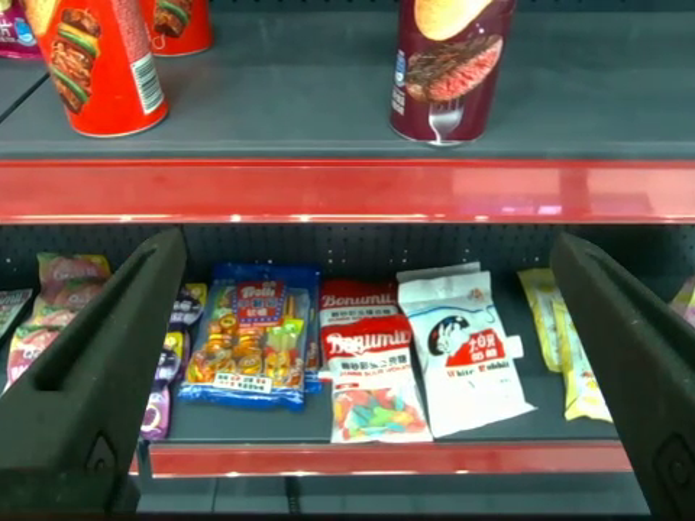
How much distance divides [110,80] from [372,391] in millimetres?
461

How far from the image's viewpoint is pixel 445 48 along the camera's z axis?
273 mm

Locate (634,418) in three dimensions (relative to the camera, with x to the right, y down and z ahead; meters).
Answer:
(0.059, 0.032, 0.098)

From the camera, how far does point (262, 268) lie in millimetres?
741

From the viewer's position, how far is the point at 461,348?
0.642 m

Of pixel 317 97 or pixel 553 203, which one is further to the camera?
pixel 317 97

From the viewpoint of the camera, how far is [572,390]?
63.4 cm

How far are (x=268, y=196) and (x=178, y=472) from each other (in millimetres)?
448

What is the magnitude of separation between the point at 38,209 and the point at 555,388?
0.628m

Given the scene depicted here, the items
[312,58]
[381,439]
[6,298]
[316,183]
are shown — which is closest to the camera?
[316,183]

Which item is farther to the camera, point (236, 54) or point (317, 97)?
point (236, 54)

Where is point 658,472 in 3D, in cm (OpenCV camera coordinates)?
(5.9, 4.0, 9.0)

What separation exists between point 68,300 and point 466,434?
0.613m

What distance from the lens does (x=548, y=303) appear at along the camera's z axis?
73.0 centimetres

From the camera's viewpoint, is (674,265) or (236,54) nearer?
(236,54)

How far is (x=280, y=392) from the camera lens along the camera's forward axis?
598 mm

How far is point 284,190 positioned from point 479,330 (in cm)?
43.9

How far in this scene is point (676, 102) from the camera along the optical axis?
0.366m

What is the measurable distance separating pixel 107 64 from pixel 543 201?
0.288 meters

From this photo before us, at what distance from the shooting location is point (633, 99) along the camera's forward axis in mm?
369

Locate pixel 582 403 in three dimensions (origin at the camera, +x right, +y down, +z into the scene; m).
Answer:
(0.304, 0.185, 0.617)

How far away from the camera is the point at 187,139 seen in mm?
311

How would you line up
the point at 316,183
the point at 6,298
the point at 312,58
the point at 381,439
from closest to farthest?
the point at 316,183 → the point at 312,58 → the point at 381,439 → the point at 6,298
